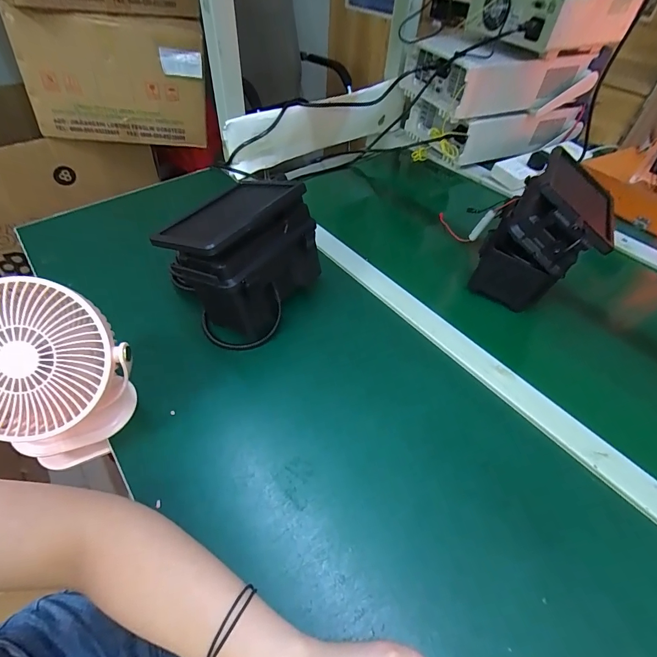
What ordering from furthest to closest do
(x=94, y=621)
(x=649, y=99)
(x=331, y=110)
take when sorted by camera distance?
(x=649, y=99) → (x=331, y=110) → (x=94, y=621)

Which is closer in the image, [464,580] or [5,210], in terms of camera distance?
[464,580]

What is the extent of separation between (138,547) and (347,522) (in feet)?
0.616

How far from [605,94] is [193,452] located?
2.331 metres

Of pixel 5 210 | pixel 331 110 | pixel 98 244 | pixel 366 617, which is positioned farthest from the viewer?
pixel 5 210

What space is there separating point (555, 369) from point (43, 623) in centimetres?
78.4

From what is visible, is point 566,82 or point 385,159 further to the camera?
point 385,159

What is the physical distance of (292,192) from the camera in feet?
1.464

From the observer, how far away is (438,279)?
3.187 feet

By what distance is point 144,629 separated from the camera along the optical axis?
0.270 metres

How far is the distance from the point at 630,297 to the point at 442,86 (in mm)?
833

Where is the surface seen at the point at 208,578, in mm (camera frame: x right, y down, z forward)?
(-95, 197, 282)

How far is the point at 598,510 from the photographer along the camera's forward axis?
14.90 inches

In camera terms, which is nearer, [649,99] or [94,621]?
[94,621]

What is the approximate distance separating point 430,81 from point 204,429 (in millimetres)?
779

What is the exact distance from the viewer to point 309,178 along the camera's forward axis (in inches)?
33.16

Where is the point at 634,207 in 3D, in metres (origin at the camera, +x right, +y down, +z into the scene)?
(0.574, -0.226, 0.730)

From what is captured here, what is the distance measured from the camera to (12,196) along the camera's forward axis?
1.145 metres

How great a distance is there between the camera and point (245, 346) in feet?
1.605

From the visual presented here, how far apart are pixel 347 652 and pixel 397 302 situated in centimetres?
40.7

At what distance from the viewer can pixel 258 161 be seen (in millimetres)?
793

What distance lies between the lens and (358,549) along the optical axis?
348mm

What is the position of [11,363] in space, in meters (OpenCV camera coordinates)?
(-0.290, 0.032, 0.329)
